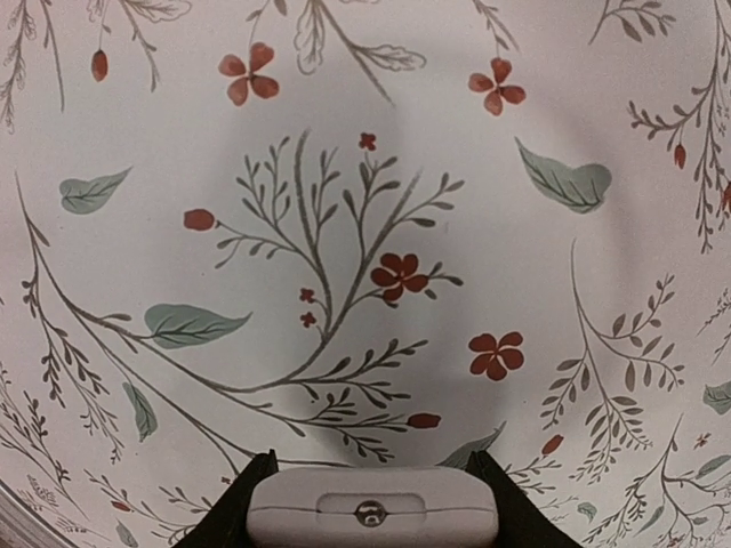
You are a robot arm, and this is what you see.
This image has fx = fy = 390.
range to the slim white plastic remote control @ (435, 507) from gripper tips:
0.035 m.
